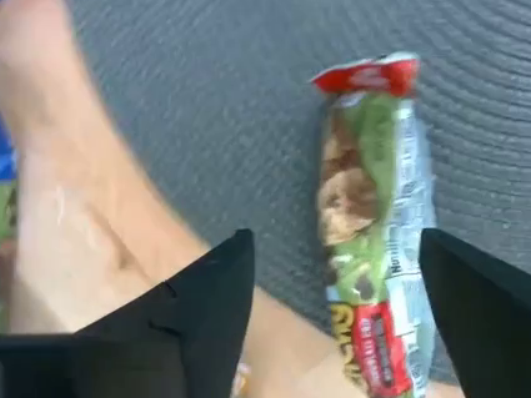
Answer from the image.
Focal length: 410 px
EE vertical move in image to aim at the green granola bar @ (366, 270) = Down
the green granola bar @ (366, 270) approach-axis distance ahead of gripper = 0.017 meters
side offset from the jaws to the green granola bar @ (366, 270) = 0.008 meters right
